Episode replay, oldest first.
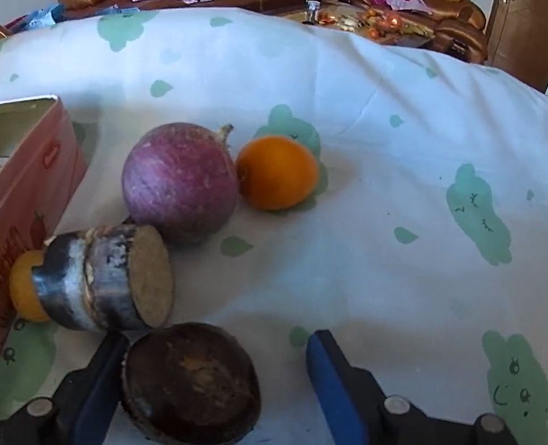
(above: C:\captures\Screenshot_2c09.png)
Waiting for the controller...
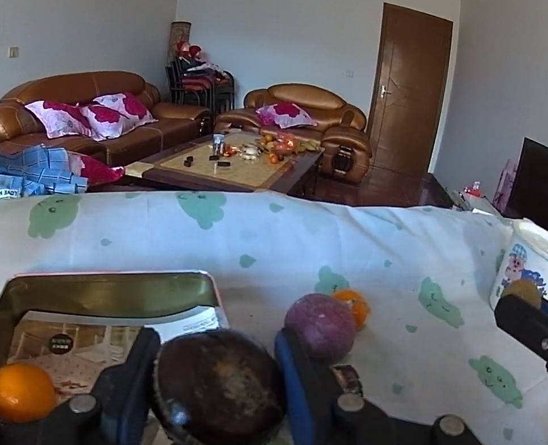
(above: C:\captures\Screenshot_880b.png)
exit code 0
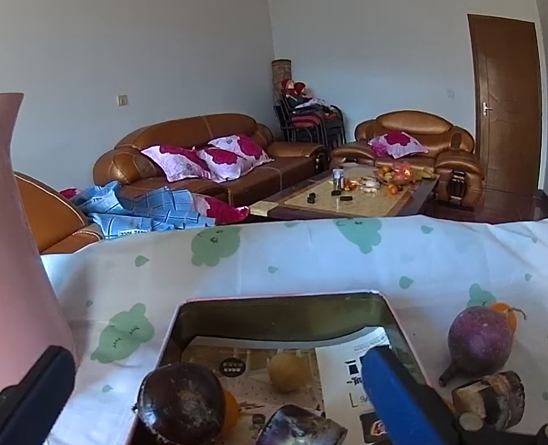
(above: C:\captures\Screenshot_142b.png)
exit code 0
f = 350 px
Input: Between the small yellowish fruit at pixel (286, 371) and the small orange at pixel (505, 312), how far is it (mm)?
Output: 165 millimetres
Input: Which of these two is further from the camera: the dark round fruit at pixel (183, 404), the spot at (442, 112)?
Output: the spot at (442, 112)
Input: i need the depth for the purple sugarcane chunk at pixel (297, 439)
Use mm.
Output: 139 millimetres
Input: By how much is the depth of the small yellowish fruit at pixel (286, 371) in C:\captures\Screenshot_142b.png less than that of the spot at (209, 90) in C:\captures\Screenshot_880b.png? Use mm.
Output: 3473 millimetres
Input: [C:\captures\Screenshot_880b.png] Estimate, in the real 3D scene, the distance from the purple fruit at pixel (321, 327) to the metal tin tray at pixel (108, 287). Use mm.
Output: 149 millimetres
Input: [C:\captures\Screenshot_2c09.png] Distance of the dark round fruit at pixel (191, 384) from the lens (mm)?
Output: 88 millimetres
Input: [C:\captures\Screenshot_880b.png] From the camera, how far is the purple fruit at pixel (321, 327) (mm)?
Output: 215 millimetres
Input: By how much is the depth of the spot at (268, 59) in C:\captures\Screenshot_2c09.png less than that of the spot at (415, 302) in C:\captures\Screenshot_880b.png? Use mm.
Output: 135 millimetres
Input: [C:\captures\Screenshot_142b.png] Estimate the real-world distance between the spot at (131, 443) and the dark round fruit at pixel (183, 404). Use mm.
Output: 31 millimetres
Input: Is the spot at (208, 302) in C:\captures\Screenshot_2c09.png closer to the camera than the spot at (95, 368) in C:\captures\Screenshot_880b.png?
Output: yes
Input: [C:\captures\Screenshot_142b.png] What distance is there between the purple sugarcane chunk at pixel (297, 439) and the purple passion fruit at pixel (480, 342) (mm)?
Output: 140 millimetres
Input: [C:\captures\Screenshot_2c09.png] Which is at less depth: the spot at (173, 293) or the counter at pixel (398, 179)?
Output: the spot at (173, 293)
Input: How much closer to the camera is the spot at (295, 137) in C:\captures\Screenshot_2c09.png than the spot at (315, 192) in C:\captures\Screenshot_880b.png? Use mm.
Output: 2806 millimetres
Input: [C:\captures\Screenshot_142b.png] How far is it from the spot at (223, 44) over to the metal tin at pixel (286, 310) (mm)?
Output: 3920 millimetres
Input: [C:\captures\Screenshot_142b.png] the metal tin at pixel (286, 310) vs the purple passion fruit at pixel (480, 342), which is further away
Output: the metal tin
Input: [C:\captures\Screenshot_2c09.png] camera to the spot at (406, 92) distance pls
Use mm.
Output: 197 millimetres
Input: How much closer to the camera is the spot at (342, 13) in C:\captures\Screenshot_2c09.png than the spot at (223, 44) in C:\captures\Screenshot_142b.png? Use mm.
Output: 1860 millimetres
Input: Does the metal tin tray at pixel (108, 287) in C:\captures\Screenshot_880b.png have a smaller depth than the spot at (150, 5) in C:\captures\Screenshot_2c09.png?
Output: yes
